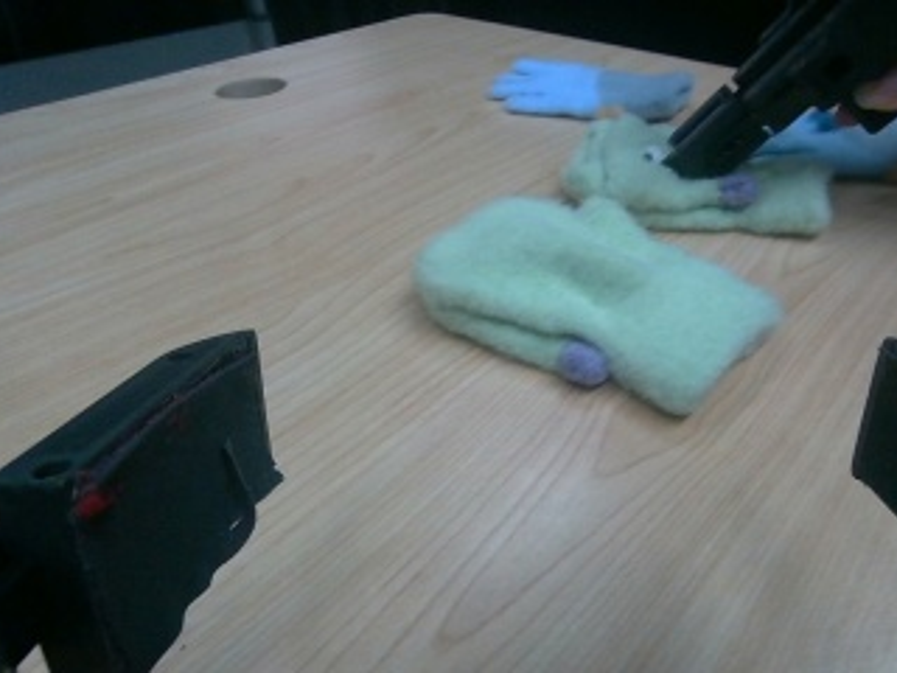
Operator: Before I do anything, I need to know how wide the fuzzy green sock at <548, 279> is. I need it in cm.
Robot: 10.4 cm
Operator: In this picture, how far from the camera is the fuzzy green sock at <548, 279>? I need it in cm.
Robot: 20.1 cm
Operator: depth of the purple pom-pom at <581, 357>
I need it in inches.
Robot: 7.3 in
